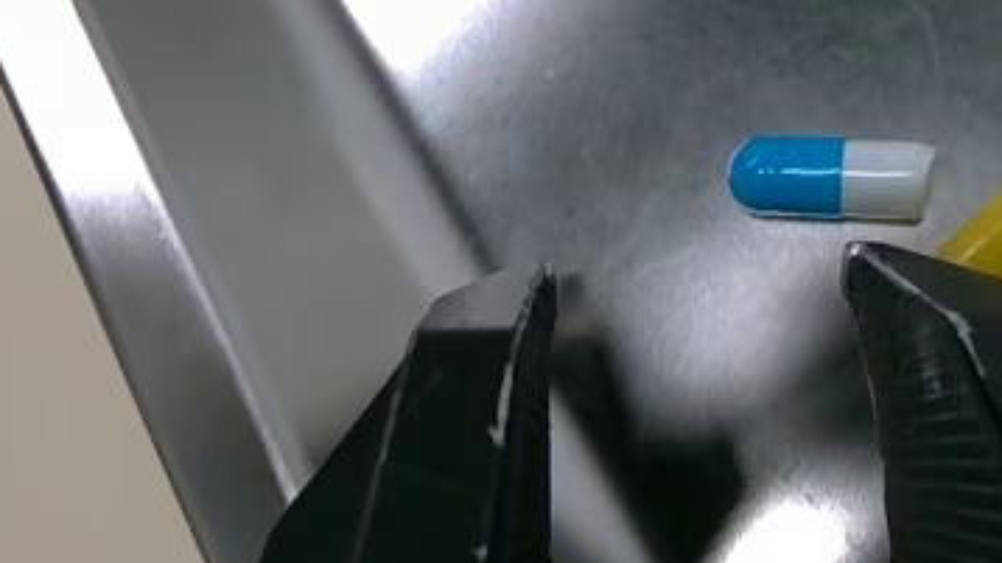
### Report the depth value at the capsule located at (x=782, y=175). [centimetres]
10.7 cm

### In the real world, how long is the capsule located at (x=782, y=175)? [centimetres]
1.9 cm

